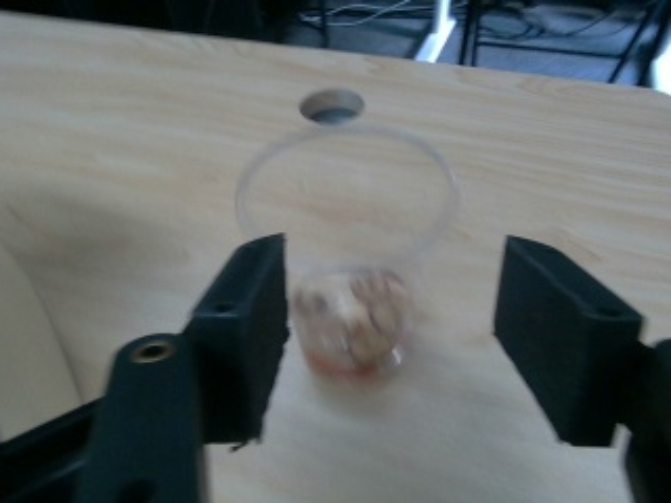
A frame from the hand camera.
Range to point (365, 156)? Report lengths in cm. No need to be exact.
Looking through the camera, point (365, 156) is about 31 centimetres away.

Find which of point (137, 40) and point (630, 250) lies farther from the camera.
Of the pair point (137, 40) and point (630, 250), the one farther out is point (137, 40).

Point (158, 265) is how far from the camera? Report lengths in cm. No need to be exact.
The camera sees point (158, 265) at a depth of 25 centimetres.

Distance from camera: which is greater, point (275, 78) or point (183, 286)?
Of point (275, 78) and point (183, 286), the camera is farther from point (275, 78).

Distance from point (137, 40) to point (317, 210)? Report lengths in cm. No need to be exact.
The straight-line distance between point (317, 210) and point (137, 40) is 31 centimetres.

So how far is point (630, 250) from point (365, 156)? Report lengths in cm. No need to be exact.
The distance of point (630, 250) from point (365, 156) is about 17 centimetres.

